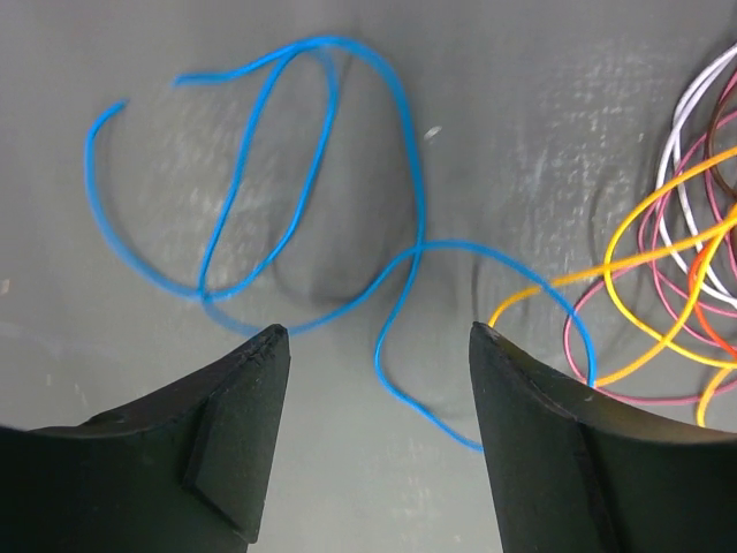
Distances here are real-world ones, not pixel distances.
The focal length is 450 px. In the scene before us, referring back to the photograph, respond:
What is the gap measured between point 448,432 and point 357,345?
0.056 m

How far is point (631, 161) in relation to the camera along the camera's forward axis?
0.455 ft

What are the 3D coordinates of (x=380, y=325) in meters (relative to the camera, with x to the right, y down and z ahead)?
(0.002, 0.018, 0.169)

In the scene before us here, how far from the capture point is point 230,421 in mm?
93

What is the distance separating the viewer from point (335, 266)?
160mm

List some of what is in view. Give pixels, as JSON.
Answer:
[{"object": "blue cable", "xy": [299, 196]}]

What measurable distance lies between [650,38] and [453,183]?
67 millimetres

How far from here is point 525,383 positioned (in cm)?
9.3

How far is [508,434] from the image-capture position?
102 mm

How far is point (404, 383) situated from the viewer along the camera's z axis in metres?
0.179

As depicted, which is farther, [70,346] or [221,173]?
[70,346]

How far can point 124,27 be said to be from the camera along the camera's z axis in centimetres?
13.3

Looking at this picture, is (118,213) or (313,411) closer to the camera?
(118,213)

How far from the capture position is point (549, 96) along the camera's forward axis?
13.3 centimetres

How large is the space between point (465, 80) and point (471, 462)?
152mm

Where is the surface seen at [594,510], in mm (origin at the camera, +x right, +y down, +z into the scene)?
(31, 33, 63)

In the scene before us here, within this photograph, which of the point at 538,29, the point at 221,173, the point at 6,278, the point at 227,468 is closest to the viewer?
the point at 227,468

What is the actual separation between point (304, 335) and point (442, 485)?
0.095m
